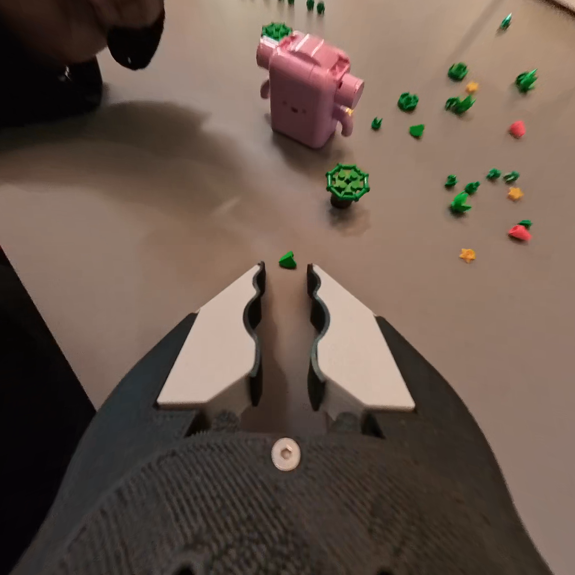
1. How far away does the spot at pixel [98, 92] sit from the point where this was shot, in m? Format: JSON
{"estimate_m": 0.196}
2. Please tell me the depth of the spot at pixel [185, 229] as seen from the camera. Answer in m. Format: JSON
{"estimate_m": 0.167}
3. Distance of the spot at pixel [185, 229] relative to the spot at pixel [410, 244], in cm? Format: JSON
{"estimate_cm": 15.7}
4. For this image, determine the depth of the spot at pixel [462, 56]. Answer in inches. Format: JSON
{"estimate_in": 8.8}
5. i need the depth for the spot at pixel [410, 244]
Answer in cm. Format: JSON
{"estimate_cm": 16.8}
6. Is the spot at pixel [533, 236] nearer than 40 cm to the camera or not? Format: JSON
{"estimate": true}
